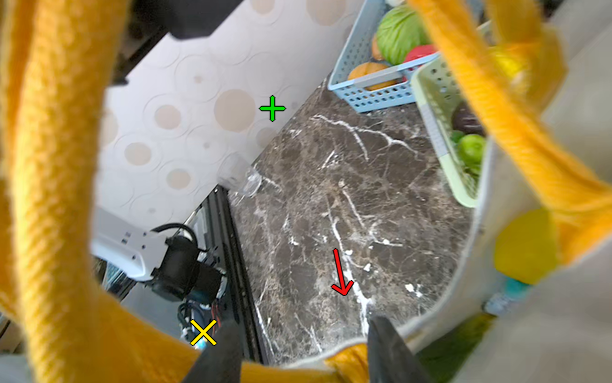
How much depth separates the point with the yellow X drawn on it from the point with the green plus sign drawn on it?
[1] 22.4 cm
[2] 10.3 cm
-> [1]
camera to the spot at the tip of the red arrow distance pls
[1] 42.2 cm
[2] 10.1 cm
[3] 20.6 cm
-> [1]
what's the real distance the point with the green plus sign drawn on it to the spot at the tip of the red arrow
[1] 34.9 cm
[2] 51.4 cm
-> [2]
